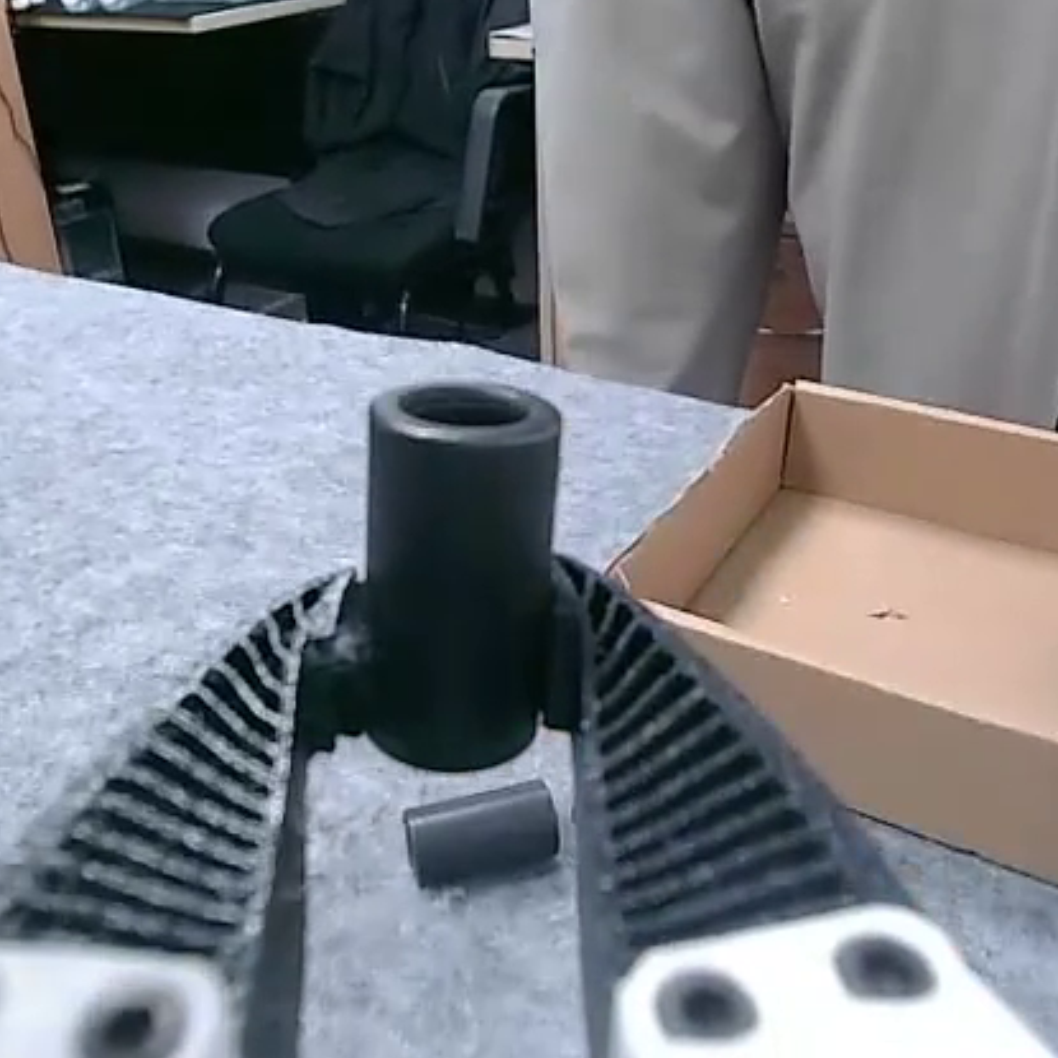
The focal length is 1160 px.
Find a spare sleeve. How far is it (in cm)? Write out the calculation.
Location: (480, 829)
Edges: (408, 855), (557, 821)
Apparent size = √((557 − 408)² + (855 − 821)²) = 153 px
True size ≈ 3.4 cm
Distance from the camera = focal length × true size ÷ apparent size = 1160 × 3.4 ÷ 153 = 25.8 cm
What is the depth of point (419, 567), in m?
0.11
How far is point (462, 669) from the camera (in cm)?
11.4
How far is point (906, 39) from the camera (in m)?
0.59
